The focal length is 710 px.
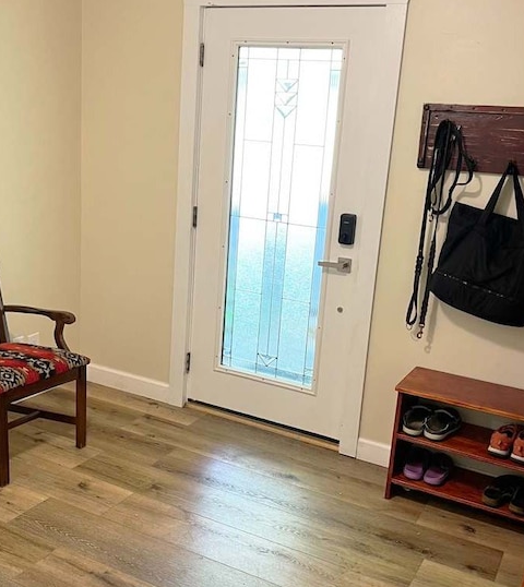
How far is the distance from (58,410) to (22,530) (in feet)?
3.58

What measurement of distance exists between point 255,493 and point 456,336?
106cm

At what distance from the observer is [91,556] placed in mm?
2417

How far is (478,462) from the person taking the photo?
119 inches

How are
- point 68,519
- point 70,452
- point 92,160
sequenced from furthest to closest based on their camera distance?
point 92,160
point 70,452
point 68,519

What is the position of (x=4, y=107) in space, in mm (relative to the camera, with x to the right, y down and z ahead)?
(-1170, -845, 3314)

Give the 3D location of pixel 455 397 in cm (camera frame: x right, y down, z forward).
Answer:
(75, 40, 273)

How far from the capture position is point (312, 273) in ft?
10.7

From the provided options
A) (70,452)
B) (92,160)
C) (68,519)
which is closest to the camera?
(68,519)

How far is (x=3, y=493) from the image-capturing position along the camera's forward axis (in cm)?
277

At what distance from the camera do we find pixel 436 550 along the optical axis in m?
2.58

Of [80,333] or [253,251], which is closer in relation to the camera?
[253,251]

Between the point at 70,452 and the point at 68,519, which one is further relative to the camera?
the point at 70,452

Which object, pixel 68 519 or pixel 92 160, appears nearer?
pixel 68 519

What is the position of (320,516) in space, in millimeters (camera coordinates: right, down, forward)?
(230, 879, 2768)

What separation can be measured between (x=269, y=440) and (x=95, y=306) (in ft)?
4.10

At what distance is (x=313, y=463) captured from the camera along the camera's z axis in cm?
320

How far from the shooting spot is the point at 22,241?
11.6 ft

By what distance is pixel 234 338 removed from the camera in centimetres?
355

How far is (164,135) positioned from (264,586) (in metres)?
2.17

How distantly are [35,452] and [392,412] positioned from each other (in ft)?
5.23

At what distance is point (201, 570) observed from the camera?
2.38 meters

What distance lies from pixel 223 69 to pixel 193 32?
8.8 inches
